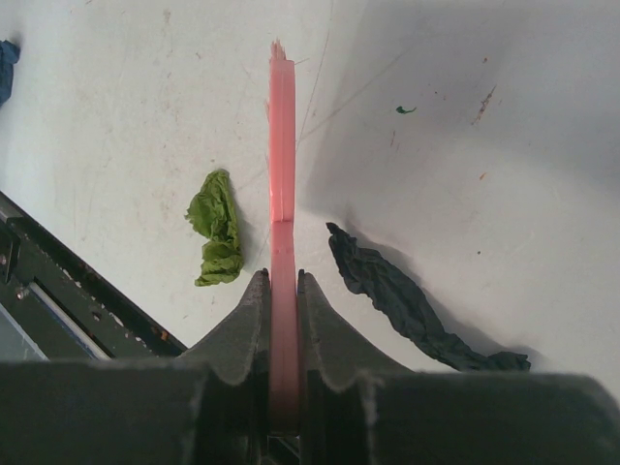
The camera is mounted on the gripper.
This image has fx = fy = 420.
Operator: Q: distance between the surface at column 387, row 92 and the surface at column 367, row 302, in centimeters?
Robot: 13.9 centimeters
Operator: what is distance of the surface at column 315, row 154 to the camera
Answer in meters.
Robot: 0.298 meters
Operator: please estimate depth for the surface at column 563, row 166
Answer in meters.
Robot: 0.226 meters
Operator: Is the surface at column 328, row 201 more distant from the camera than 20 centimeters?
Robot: yes
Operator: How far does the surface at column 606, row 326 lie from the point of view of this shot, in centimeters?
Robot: 22.0 centimeters
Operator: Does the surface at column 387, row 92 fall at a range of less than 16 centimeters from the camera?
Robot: no
